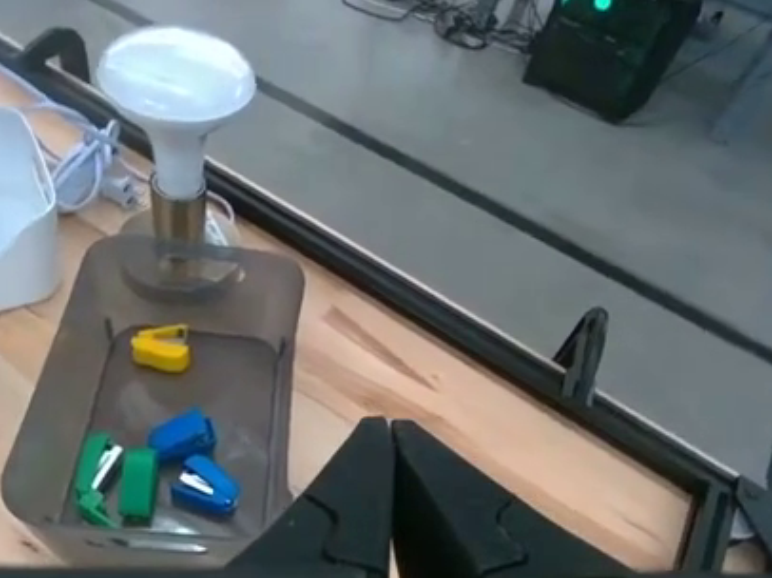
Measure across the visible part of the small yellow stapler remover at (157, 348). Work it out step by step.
Physical size: about 3.9 cm
Edges: (132, 348), (189, 348)
Size in the image = 189 - 132 = 57 px
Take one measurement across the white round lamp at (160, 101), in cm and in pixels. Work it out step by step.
Physical size: about 7.8 cm
Edges: (97, 69), (214, 129)
Size in the image = sqrt((214 - 97)^2 + (129 - 69)^2) = 131 px
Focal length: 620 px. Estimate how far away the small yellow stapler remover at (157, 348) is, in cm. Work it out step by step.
Depth = focal length * physical size / size in the image = 620 * 3.9 / 57 = 42.4 cm
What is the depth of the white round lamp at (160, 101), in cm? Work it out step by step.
Depth = focal length * physical size / size in the image = 620 * 7.8 / 131 = 36.9 cm
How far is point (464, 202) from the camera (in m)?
2.134
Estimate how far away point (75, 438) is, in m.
0.390
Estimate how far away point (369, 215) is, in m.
2.010
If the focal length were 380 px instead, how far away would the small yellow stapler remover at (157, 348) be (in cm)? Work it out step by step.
Depth = focal length * physical size / size in the image = 380 * 3.9 / 57 = 26.0 cm
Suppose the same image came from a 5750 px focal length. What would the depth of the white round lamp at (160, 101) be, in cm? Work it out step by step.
Depth = focal length * physical size / size in the image = 5750 * 7.8 / 131 = 342.4 cm
